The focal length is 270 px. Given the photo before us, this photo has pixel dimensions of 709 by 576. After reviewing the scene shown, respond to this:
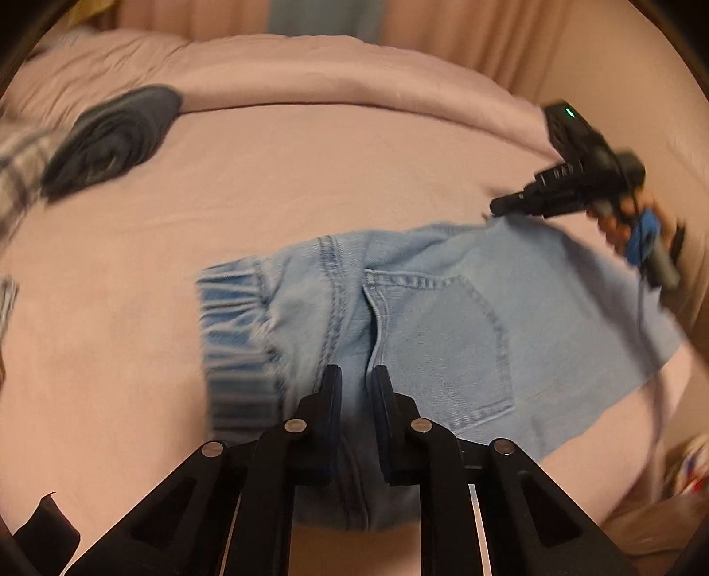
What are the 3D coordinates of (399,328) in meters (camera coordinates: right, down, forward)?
(0.026, 0.017, 0.151)

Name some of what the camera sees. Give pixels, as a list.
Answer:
- pink bed sheet (310, 177)

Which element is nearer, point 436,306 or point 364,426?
point 364,426

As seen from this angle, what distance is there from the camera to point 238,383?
0.122 metres

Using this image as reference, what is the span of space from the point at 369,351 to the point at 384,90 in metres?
0.450

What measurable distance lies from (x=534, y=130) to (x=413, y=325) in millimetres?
651

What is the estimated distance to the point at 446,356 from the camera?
0.493 ft

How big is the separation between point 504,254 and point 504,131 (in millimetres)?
456

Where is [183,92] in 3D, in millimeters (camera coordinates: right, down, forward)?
(-272, -332, 285)

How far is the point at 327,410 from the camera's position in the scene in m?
0.085

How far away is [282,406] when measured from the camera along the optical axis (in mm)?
119

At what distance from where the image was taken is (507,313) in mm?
175

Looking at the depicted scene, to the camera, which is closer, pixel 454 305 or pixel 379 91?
pixel 454 305

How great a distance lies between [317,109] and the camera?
0.355 metres

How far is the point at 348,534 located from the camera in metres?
0.094

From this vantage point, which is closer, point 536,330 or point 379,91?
point 536,330

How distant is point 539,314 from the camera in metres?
0.182

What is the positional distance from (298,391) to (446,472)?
0.273ft
